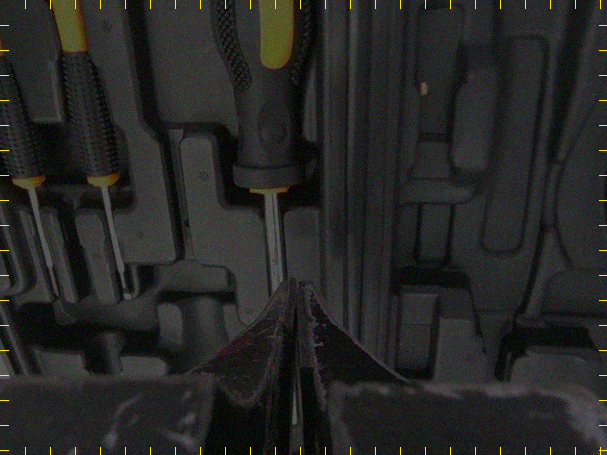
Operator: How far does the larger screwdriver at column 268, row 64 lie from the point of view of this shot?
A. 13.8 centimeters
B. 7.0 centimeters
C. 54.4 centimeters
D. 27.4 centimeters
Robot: A.
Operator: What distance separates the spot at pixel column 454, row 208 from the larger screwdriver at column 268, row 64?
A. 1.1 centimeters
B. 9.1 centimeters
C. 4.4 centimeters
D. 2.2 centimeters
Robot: B.
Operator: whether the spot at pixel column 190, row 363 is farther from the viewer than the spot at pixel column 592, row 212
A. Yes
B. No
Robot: A.
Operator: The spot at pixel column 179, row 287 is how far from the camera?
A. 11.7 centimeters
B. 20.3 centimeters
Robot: B.
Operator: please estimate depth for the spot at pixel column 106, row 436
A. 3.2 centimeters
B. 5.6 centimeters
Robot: A.
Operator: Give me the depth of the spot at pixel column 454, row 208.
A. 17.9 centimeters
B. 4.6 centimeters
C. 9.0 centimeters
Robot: A.
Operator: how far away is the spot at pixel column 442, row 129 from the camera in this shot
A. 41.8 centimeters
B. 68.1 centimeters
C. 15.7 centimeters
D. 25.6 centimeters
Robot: C.
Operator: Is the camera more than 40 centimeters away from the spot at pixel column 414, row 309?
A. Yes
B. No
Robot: B.
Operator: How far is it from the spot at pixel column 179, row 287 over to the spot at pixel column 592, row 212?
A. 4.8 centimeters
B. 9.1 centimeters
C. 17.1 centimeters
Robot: C.
